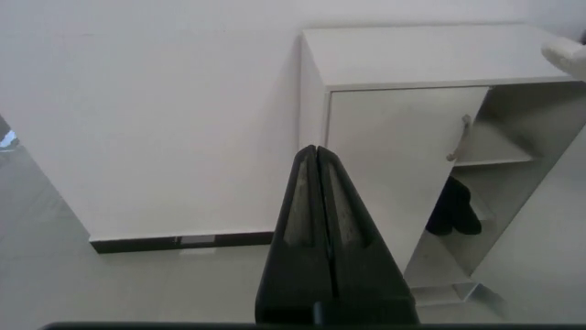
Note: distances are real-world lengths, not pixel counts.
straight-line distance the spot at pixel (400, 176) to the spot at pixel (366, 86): 0.220 m
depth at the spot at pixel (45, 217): 1.173 m
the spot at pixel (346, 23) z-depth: 0.656 m
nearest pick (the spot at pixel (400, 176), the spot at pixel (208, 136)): The spot at pixel (400, 176)
